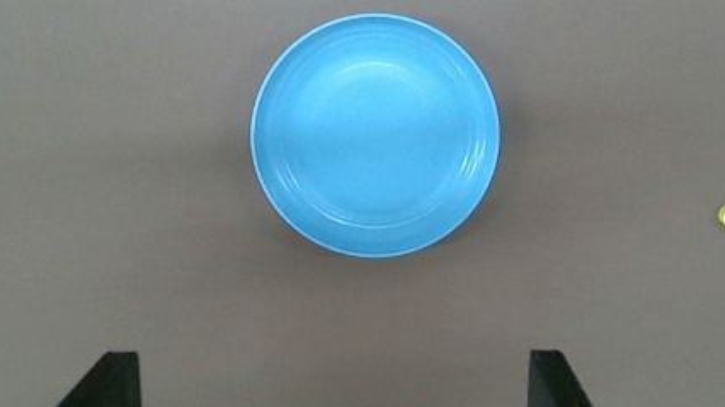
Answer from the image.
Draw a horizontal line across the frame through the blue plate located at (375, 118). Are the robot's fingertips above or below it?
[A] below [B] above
A
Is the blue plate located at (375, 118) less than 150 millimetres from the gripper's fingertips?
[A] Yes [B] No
B
